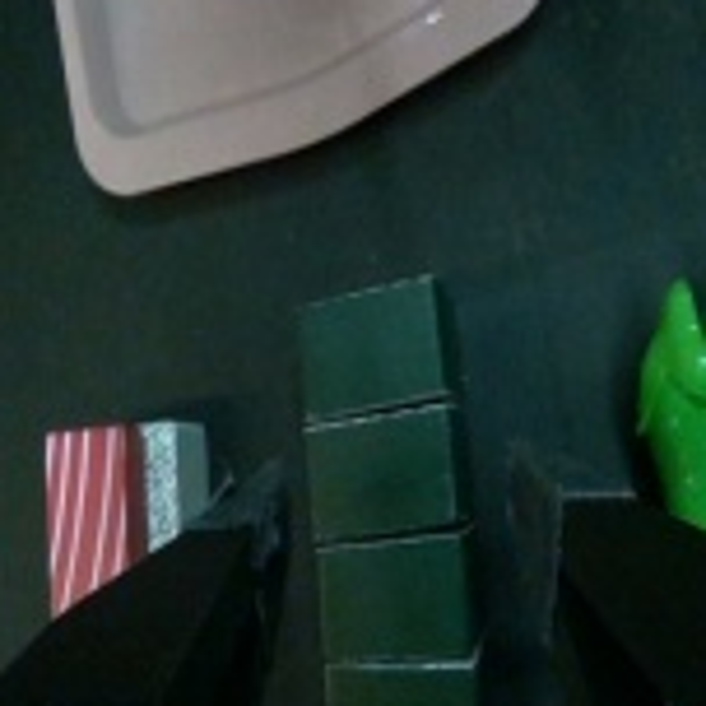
Depth of the point at 99,694 from the viewer? I need it in cm. Answer: 7.7
Let me know the depth of the point at 20,462. I need it in cm. Answer: 23.0
Report the depth value at the point at 429,202. I need it in cm. Answer: 20.8
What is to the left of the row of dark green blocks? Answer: A red-and-white striped block
Would you say the point at 155,448 is behind the spot near 387,545, depth-wise, from the camera's view? True or false? Answer: True.
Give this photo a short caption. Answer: Robot gripper above blocks on a dark table
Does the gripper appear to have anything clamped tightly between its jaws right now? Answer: No, nothing appears clamped
